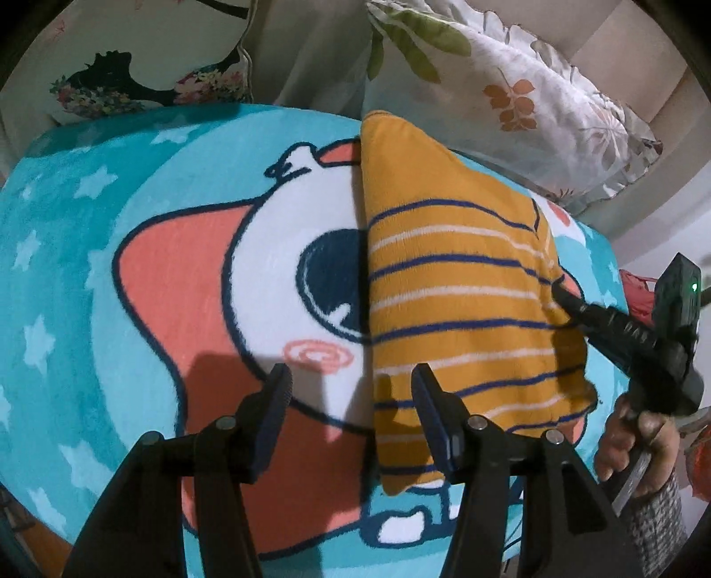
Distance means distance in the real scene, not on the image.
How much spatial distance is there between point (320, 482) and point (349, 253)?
169mm

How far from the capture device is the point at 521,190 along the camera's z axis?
1.076 feet

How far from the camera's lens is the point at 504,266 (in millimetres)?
179

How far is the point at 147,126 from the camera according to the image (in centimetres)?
19.9

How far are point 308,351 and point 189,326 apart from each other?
0.278 feet

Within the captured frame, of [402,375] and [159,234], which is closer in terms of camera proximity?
[402,375]

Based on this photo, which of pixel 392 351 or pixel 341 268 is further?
pixel 341 268

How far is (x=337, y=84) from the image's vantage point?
0.901 ft

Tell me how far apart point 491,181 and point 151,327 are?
12.85 inches

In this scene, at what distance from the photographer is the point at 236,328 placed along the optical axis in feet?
0.558

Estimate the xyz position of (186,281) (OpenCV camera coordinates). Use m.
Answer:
(-0.120, -0.011, 0.170)

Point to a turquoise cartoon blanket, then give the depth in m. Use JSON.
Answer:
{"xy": [133, 222], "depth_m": 0.170}

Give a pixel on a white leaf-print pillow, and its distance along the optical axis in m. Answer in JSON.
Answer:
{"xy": [511, 89], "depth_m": 0.191}

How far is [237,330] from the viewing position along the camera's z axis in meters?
0.170

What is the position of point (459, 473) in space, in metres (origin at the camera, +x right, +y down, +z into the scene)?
(0.031, 0.052, 0.063)

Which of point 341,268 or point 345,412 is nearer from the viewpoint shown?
point 345,412

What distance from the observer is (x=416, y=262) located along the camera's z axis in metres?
0.170

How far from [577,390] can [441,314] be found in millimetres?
169

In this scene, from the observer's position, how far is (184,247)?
0.581 feet
